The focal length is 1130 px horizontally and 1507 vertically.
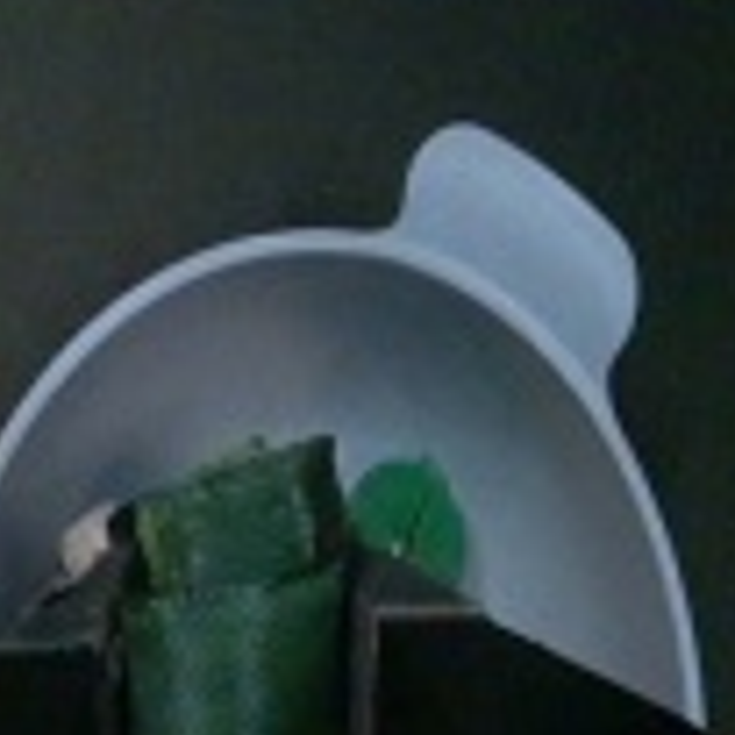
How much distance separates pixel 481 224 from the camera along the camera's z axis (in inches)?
8.91

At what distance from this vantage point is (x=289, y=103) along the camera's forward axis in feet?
0.744

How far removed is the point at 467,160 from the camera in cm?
22.9

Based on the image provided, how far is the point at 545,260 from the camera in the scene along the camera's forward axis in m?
0.227

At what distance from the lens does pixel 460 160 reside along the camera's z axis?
229 mm

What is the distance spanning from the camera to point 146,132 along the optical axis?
221 mm

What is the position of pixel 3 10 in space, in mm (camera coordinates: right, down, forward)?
(-72, -54, 218)

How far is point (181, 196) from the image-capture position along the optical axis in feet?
0.724

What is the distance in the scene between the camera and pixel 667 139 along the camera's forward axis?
0.788 feet

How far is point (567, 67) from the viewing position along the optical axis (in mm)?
238
